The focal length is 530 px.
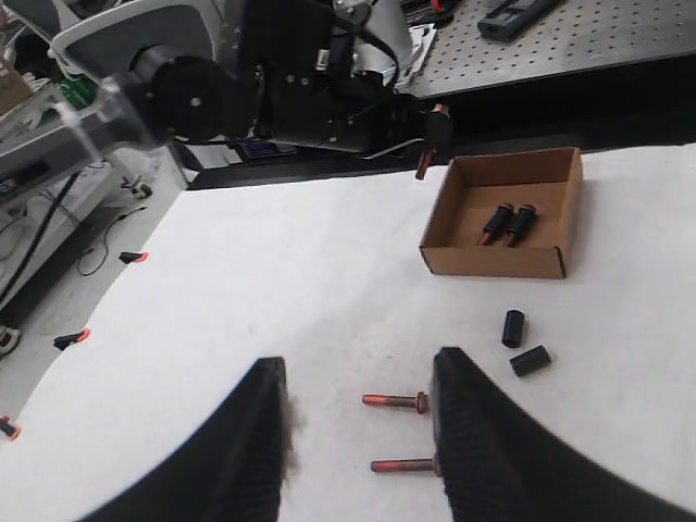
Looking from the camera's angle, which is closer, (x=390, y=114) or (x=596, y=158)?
(x=390, y=114)

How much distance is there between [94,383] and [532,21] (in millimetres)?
815

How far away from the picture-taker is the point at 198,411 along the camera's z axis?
62.9 centimetres

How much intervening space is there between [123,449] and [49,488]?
0.104 meters

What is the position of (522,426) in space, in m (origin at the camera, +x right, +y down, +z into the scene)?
(0.027, 0.030, 0.086)

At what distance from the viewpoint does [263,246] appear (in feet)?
2.611

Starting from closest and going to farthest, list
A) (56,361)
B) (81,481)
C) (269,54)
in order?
1. (269,54)
2. (81,481)
3. (56,361)

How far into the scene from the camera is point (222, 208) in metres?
0.919

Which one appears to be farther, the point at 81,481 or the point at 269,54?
the point at 81,481

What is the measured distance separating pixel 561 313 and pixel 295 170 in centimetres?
52.5

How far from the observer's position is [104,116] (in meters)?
0.380

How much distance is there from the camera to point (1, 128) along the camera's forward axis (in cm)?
216.4

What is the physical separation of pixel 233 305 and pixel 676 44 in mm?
640

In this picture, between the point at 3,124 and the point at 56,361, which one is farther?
the point at 3,124

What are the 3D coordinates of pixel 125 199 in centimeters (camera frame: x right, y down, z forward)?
(-114.8, -19.9, 272.7)

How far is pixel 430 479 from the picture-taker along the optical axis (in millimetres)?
469

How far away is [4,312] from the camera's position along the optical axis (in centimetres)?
239.3

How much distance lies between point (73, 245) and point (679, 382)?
106.56 inches

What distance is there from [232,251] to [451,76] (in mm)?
421

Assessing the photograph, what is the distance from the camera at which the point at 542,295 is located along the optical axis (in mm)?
547

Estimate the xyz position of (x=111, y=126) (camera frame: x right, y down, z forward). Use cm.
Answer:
(-17.0, -7.9, 38.1)

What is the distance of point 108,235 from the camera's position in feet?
8.303

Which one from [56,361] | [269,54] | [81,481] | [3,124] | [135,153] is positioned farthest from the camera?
[135,153]
